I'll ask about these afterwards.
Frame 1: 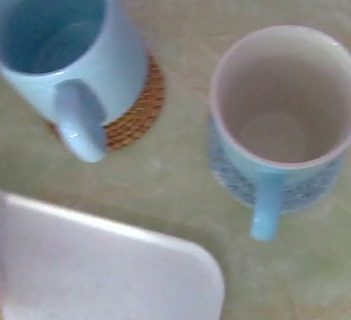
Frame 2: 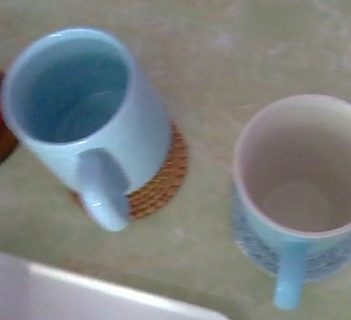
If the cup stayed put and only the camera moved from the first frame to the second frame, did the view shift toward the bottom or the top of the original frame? the top
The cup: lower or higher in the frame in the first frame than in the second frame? higher
